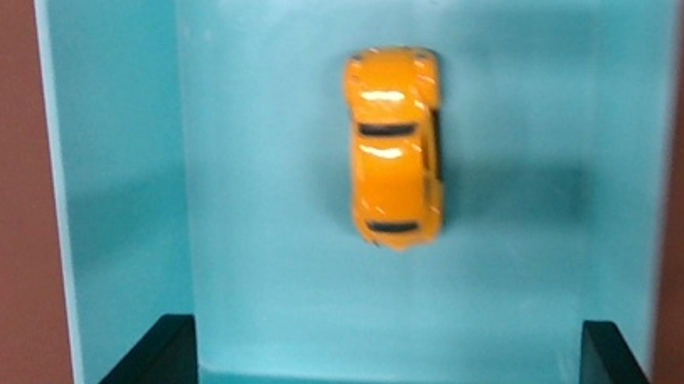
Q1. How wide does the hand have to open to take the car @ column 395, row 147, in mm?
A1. About 44 mm, judging by the image.

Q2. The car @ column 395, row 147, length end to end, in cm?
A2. It measures roughly 10.2 cm.

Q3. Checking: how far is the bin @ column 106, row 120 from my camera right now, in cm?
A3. It's about 29.6 cm away.

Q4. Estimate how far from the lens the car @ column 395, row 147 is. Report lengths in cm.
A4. Around 31.4 cm.

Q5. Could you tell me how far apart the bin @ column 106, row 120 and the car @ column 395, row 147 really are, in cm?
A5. roughly 13.2 cm

